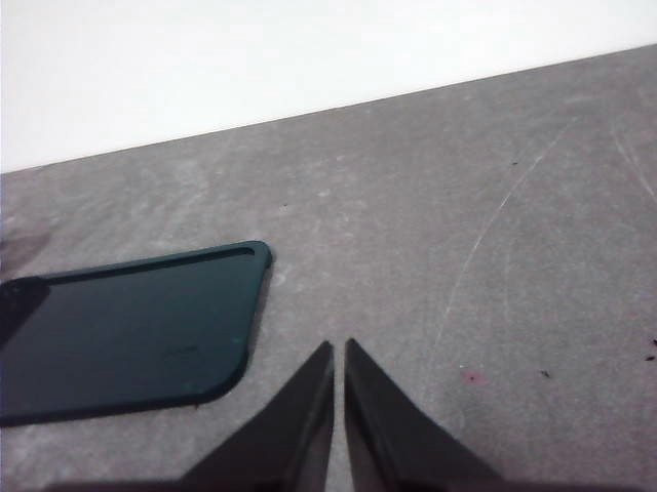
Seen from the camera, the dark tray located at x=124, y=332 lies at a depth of 339mm.
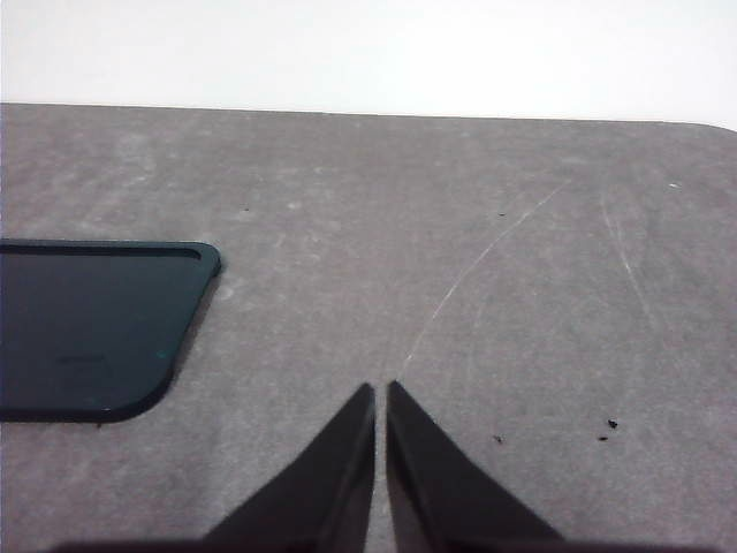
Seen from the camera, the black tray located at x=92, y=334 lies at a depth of 303mm.
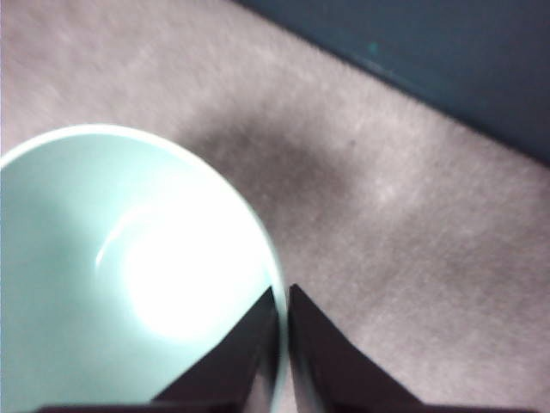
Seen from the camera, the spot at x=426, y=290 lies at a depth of 155mm.
